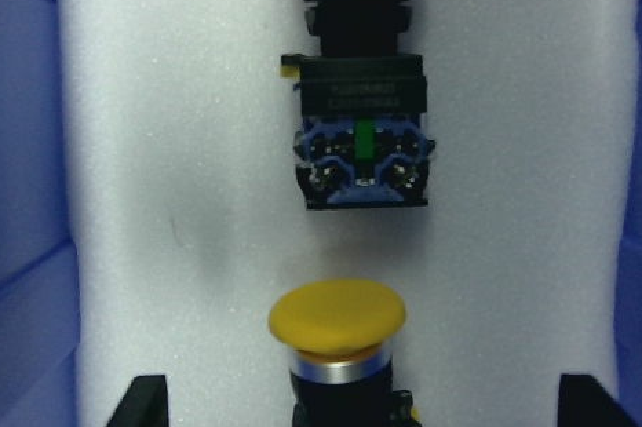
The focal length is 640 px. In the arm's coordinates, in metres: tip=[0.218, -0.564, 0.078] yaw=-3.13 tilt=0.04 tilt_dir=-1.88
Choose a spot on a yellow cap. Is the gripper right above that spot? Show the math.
Yellow cap: at (332, 317)
Spot straight below the gripper: (365, 370)
Error right in the image ≈ -0.009 m
Error up in the image ≈ 0.013 m
Image right, in the arm's axes = (cos(yaw), sin(yaw)) = (cos(-3.13), sin(-3.13)) = (-1.000, -0.012)
Image up, in the arm's axes = (-sin(yaw), cos(yaw)) = (0.012, -1.000)
Move = error right × image right + error up × image up = -0.009 × (-1.000, -0.012) + 0.013 × (0.012, -1.000) = (0.009, -0.013) m
Target = tip + move = (0.218, -0.564) + (0.009, -0.013) = (0.227, -0.577) m
Distance to move = √(0.009² + (-0.013)²) = 0.016 m
Lined up (within 0.02 m)? 0.016 < 0.02, so yes
